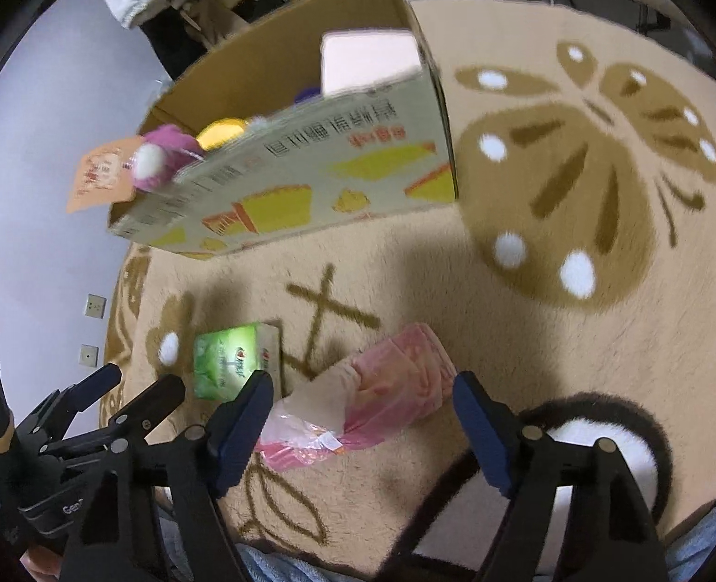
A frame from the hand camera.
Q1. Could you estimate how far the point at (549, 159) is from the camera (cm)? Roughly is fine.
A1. 15 centimeters

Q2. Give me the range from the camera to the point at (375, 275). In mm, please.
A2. 180 millimeters

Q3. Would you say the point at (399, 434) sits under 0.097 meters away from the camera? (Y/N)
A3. N

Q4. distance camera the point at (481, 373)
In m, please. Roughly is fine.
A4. 0.14 meters

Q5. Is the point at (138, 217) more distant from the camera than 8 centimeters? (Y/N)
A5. Y

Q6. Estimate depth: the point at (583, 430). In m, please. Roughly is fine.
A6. 0.11 meters

